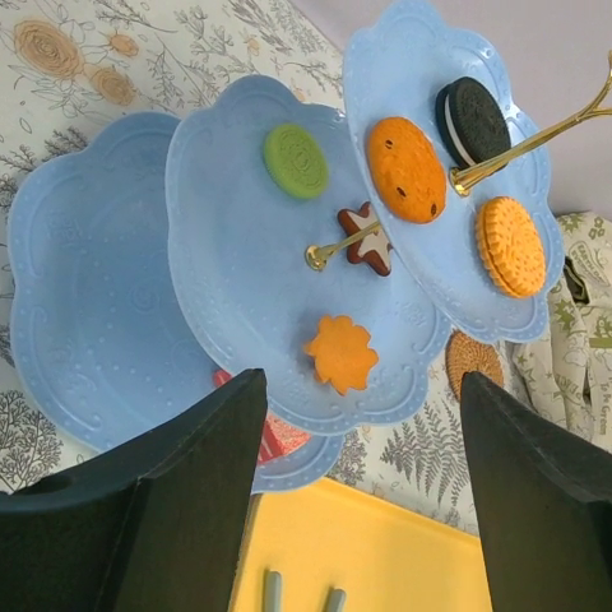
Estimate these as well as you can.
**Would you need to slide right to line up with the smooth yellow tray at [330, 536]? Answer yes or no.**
no

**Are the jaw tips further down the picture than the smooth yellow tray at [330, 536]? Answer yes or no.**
no

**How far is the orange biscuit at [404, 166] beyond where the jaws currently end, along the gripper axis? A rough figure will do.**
about 10 centimetres

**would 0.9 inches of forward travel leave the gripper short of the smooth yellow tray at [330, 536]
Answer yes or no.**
yes

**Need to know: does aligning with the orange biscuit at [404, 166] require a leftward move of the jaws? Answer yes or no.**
no

